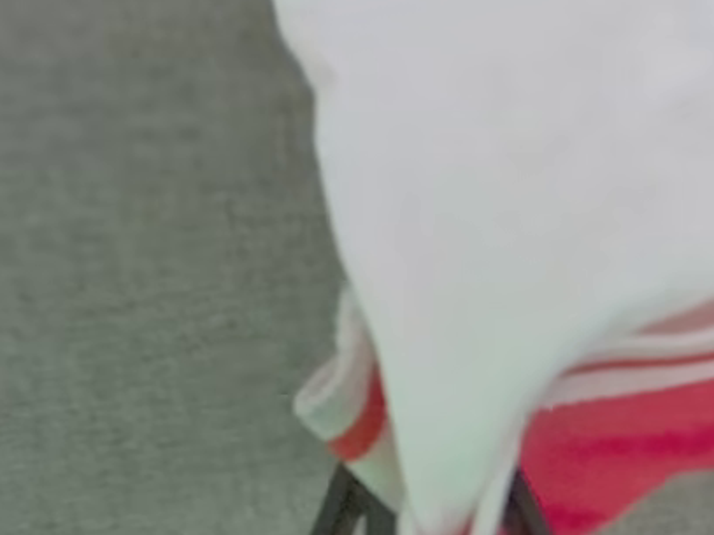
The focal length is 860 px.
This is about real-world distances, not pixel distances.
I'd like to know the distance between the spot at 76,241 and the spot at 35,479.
About 3.8 cm.
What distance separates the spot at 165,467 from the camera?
About 13.7 cm.
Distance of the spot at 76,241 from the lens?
About 13.2 cm.
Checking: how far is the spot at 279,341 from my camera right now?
About 13.5 cm.
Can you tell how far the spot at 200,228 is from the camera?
About 13.3 cm.
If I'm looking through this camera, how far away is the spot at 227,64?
About 13.1 cm.
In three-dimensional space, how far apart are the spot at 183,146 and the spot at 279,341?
About 3.2 cm.
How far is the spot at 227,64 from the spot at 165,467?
About 6.2 cm.
